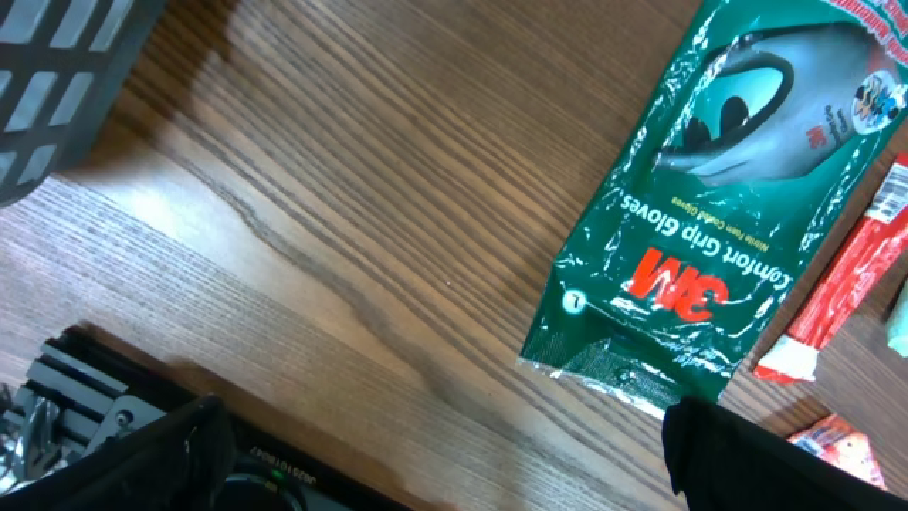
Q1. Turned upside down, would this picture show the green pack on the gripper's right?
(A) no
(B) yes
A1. A

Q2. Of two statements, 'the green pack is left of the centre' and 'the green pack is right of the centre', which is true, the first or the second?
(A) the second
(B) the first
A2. A

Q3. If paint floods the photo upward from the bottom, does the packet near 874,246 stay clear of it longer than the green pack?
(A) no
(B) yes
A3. A

